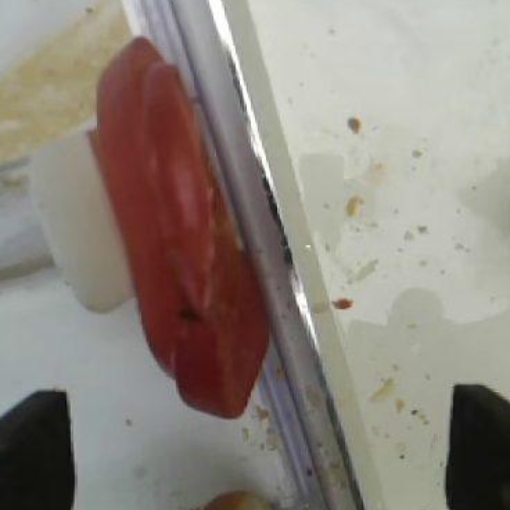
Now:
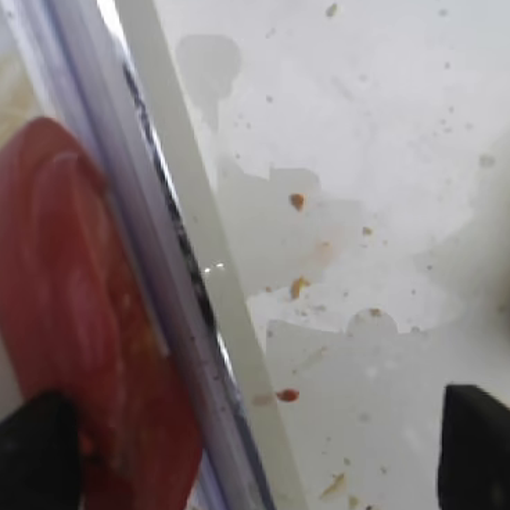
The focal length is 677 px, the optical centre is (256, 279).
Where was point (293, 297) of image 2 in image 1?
[348, 214]
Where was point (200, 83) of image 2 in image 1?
[271, 18]
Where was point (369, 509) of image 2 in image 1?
[414, 412]
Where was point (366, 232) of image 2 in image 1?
[416, 154]
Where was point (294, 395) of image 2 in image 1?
[348, 304]
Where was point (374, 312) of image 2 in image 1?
[422, 229]
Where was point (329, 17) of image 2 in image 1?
out of view
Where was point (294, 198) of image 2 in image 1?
[352, 122]
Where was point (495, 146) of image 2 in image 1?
out of view
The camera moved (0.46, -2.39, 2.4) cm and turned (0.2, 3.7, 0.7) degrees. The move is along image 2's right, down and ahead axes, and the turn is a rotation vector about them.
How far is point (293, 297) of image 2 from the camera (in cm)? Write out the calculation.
In image 1: (348, 214)
Lens distortion: small
Corrected for the turn = (348, 214) rotated by (-0.2, -3.7, -0.7) degrees = (303, 216)
Parallax in y = 216 − 297 = -81 px
Pixels from centre = 216 − 279 = -63 px
Depth = (focal length × move down − pixels from centre × move ahead) / parallax = (677 × (-2.39) − (-63) × 2.4) / (-81) = (-1618.03 − (-151.2)) / (-81) = -1466.83 / (-81) = 18.1 cm
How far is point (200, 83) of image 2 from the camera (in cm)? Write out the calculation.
In image 1: (271, 18)
Lens distortion: small
Corrected for the turn = (271, 18) rotated by (-0.2, -3.7, -0.7) degrees = (224, 21)
Parallax in y = 21 − 83 = -62 px
Pixels from centre = 21 − 279 = -258 px
Depth = (focal length × move down − pixels from centre × move ahead) / parallax = (677 × (-2.39) − (-258) × 2.4) / (-62) = (-1618.03 − (-619.2)) / (-62) = -998.83 / (-62) = 16.1 cm
